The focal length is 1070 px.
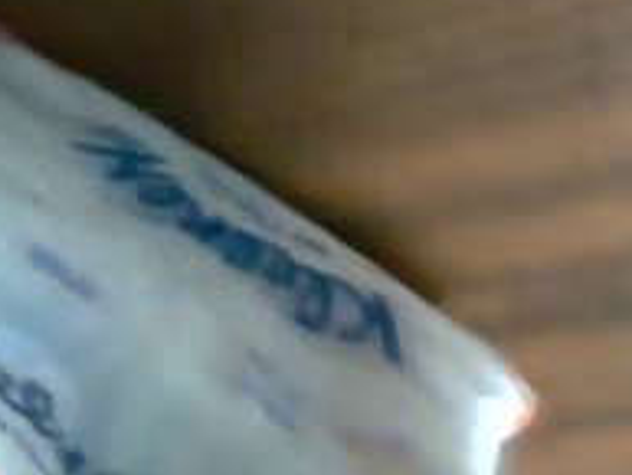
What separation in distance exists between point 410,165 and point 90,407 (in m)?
0.03

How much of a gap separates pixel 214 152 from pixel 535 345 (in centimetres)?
2.9

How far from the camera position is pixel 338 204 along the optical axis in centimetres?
8.3

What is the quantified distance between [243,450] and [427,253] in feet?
0.07

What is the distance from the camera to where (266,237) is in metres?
0.08

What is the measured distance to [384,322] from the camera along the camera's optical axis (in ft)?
0.26

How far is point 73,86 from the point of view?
0.08 metres

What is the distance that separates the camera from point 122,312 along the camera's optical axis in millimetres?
72

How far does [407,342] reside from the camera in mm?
80

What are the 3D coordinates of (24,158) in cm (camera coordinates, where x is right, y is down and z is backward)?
(-2.1, -0.6, -7.5)

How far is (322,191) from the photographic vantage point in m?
0.08

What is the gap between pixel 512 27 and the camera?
0.07 m

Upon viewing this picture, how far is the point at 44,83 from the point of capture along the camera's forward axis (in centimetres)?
7.9

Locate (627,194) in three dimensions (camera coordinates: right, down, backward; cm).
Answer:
(2.1, -0.3, -7.9)

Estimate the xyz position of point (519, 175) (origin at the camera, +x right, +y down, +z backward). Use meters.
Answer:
(0.014, -0.004, -0.080)
